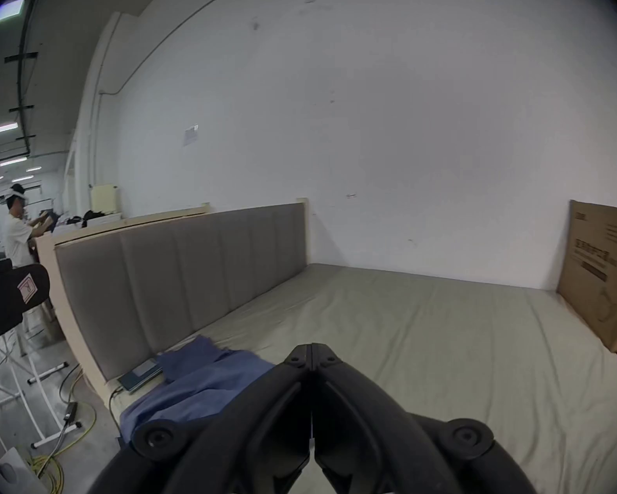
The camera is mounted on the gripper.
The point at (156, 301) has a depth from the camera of 49.7 centimeters.
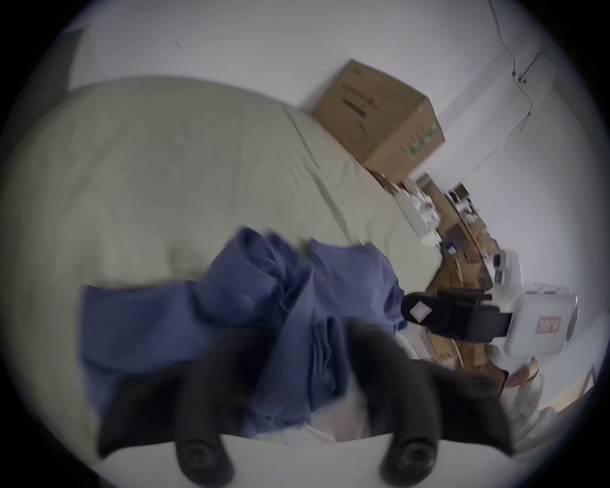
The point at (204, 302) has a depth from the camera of 12.6 centimeters.
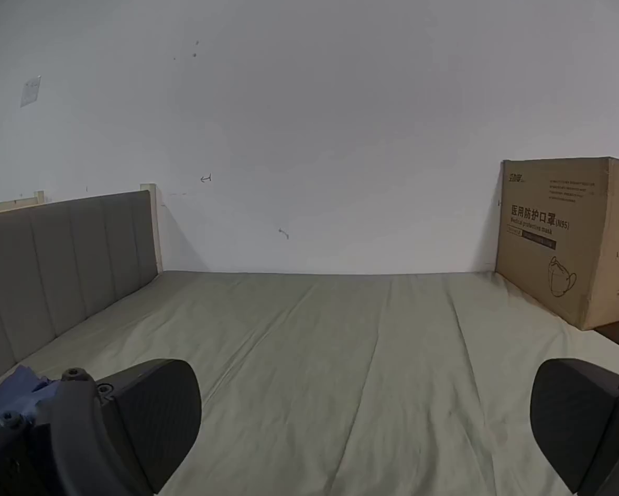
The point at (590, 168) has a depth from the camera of 54.4 centimeters.
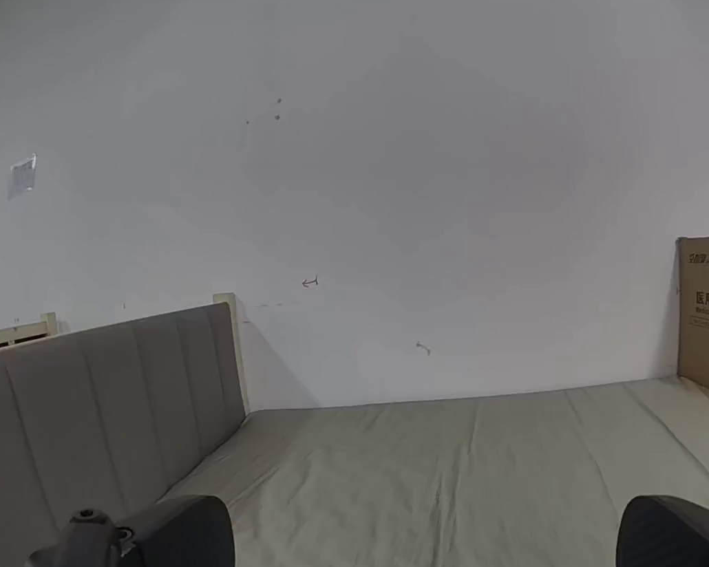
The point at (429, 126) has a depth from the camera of 115.8 centimeters.
